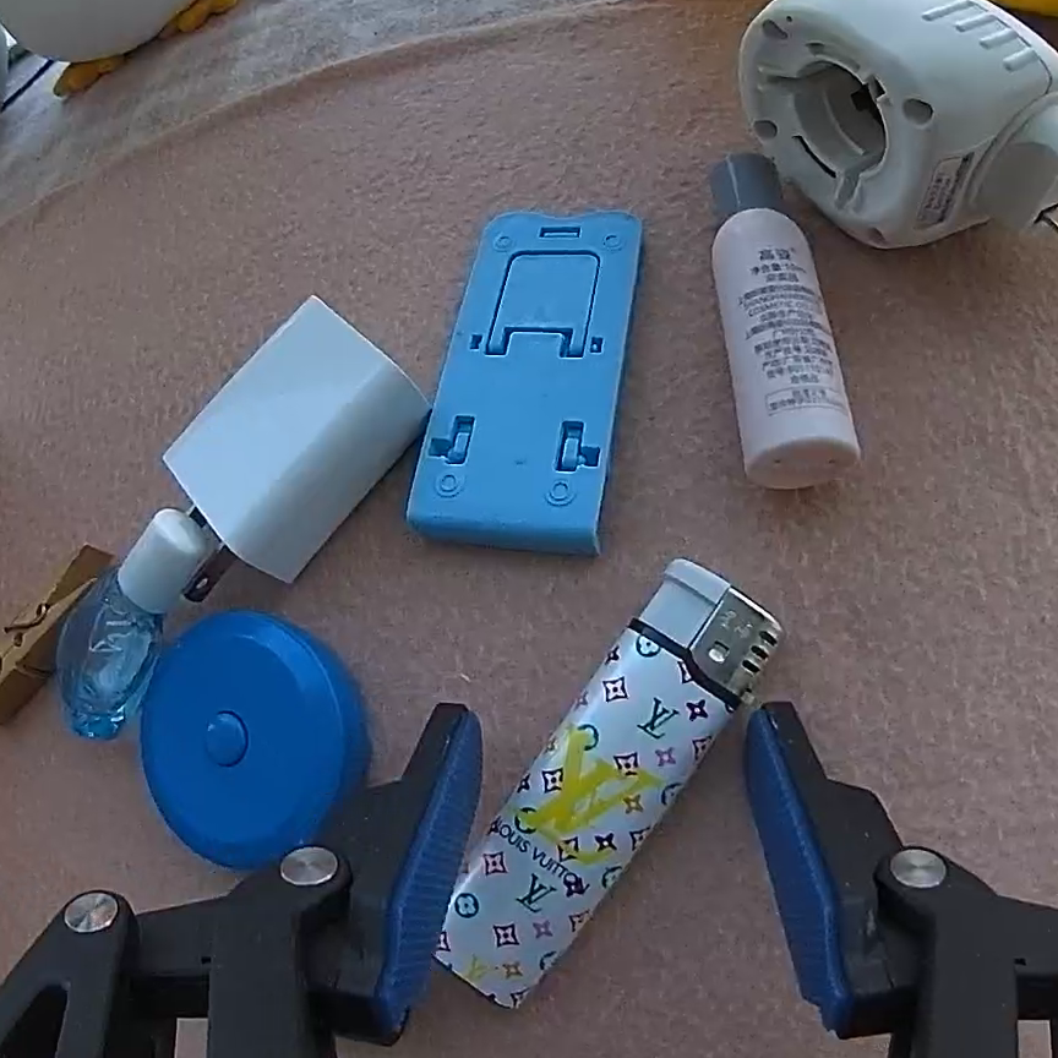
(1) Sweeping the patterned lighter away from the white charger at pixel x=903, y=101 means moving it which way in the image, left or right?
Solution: left
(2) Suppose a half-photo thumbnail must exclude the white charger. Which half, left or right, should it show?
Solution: left
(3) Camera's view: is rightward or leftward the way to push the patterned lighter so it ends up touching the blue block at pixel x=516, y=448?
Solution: leftward
